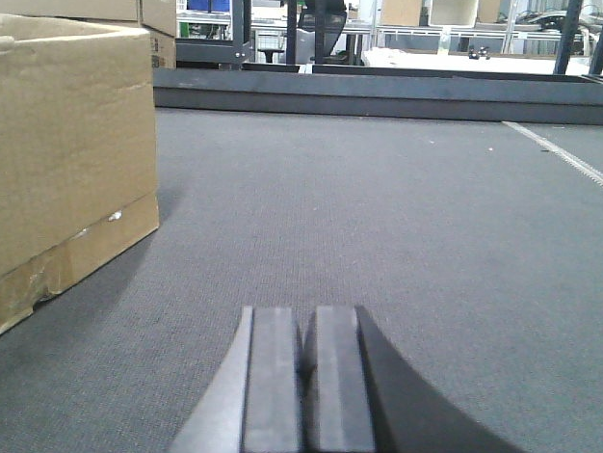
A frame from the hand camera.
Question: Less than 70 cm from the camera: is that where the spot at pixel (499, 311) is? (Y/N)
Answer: Y

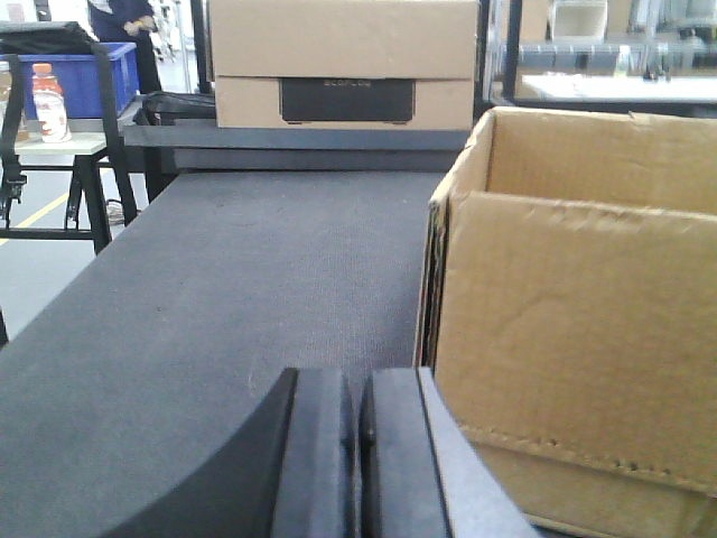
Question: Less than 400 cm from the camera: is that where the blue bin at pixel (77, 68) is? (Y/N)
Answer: Y

